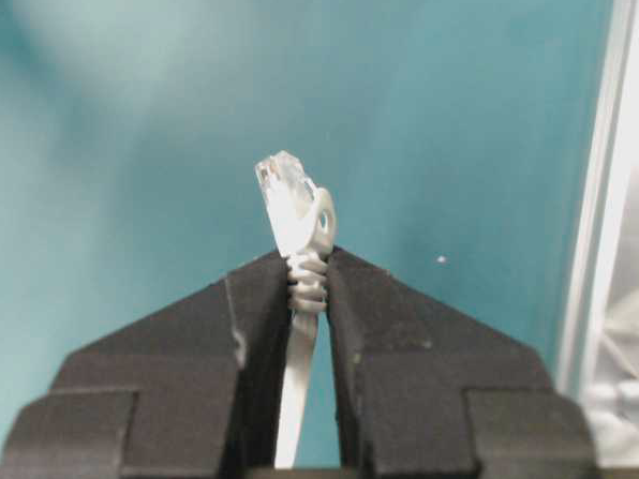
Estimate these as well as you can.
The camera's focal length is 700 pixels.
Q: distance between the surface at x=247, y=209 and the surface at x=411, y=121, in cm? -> Around 5.6 cm
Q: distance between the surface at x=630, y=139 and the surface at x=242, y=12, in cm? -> Around 12.4 cm
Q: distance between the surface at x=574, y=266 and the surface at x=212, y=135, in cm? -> Around 11.3 cm
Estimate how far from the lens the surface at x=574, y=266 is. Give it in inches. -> Around 8.0 in
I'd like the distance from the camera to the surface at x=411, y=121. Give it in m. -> Around 0.212 m
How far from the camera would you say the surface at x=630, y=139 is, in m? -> Around 0.208 m
